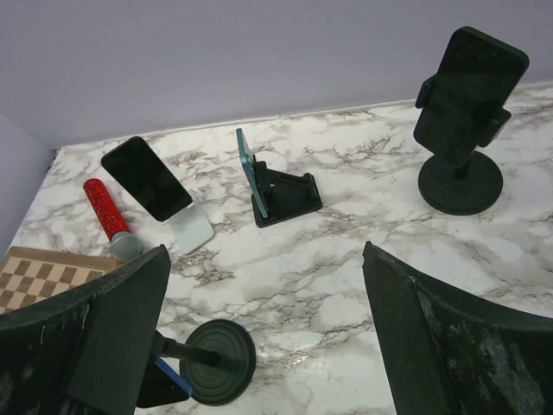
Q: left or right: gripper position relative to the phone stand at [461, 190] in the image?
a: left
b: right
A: a
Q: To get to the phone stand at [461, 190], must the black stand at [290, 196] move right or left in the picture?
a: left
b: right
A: b
